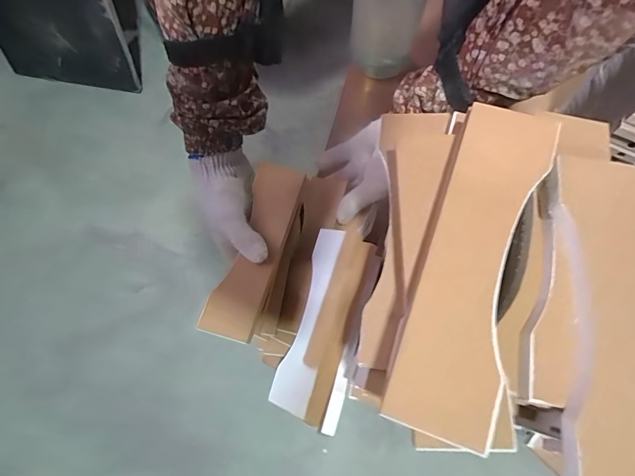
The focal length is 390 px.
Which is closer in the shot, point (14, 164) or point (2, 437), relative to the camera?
point (2, 437)

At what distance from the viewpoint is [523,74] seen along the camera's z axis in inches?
11.26

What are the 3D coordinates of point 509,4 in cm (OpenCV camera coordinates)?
(13.7, -16.6, 27.2)

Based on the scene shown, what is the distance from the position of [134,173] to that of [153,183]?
0.153ft

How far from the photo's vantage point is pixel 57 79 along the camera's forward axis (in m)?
0.733

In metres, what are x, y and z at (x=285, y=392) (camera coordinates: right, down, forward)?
(-0.032, 0.157, 0.395)

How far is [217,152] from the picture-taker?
1.328ft

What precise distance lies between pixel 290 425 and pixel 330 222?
0.323 m

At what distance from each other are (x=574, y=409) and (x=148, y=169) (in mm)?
735

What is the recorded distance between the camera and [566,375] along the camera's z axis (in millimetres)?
216

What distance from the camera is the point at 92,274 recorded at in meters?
0.646

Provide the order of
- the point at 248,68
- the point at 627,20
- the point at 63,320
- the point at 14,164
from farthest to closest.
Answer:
the point at 14,164, the point at 63,320, the point at 248,68, the point at 627,20

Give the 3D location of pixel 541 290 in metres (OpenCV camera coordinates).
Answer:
(0.142, 0.033, 0.241)

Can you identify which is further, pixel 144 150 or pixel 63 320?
pixel 144 150

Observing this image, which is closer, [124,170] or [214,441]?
[214,441]

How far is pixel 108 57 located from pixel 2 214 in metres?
0.321

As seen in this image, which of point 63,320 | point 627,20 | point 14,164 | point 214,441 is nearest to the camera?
point 627,20

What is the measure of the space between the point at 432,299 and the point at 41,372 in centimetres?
65.2

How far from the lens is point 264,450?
1.842 ft

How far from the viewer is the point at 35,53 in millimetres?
689

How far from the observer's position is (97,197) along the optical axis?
71.1 cm

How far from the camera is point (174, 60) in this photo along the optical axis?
0.364m

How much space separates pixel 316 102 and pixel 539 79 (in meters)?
0.537
